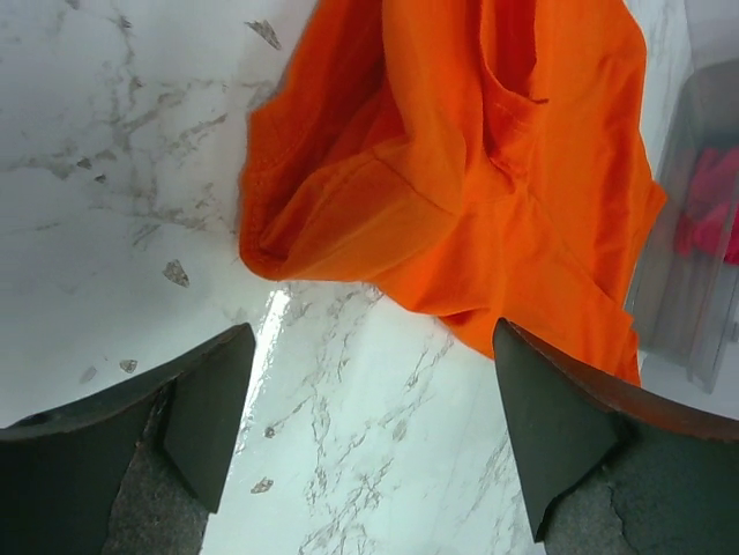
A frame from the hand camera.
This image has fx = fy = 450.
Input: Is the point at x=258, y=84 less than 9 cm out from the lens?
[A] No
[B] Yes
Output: [A]
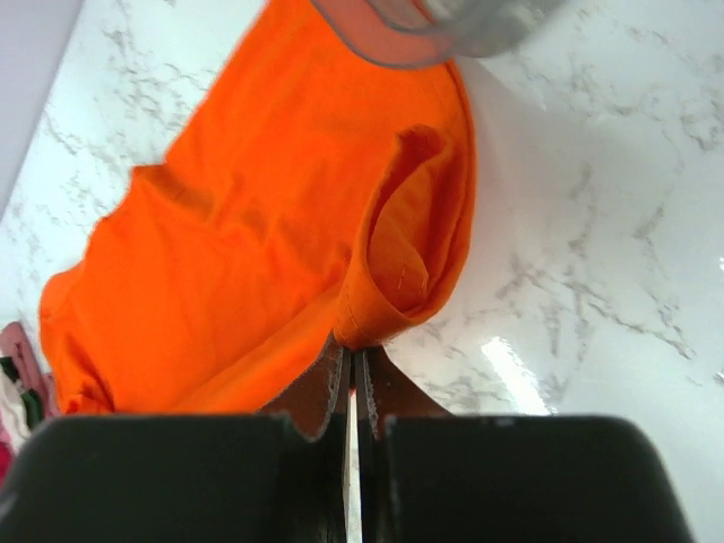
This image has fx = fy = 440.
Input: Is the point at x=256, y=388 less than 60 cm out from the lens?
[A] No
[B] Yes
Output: [B]
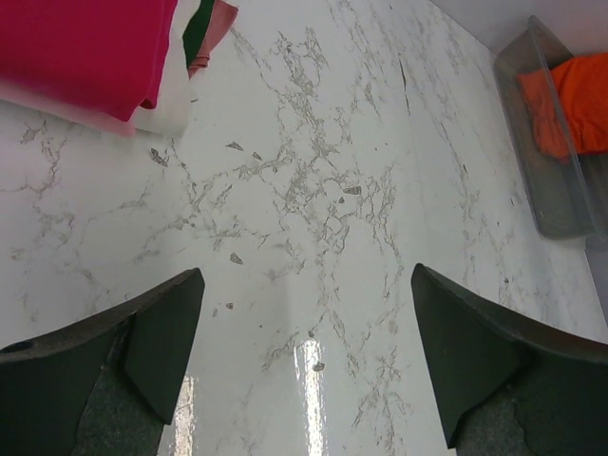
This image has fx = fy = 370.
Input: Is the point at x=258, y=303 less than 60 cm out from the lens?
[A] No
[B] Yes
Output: [B]
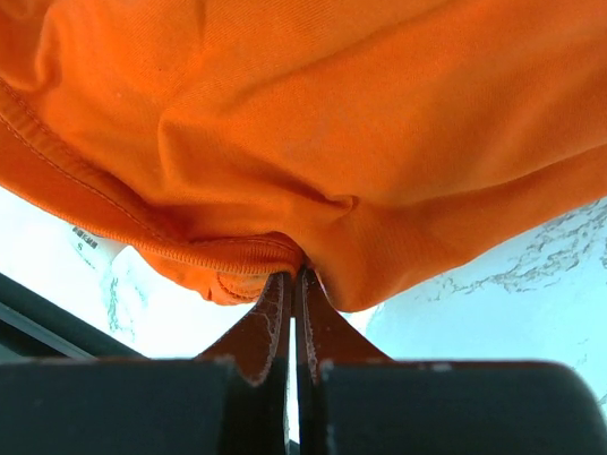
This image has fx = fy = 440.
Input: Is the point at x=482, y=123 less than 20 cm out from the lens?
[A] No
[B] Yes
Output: [B]
